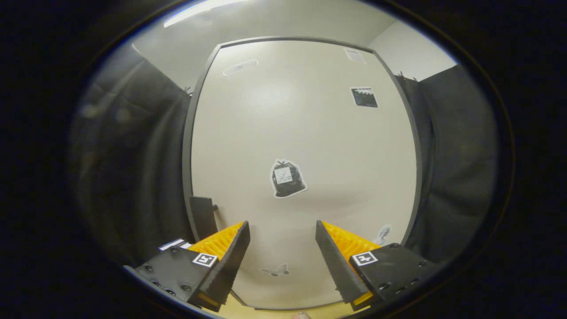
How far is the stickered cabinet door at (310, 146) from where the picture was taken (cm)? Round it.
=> approximately 16cm
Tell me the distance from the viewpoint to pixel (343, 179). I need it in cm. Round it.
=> approximately 16cm
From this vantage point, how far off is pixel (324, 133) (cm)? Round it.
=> approximately 16cm
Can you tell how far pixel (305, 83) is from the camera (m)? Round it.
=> approximately 0.17m
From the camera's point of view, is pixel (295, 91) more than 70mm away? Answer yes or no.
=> yes
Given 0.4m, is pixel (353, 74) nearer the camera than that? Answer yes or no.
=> yes
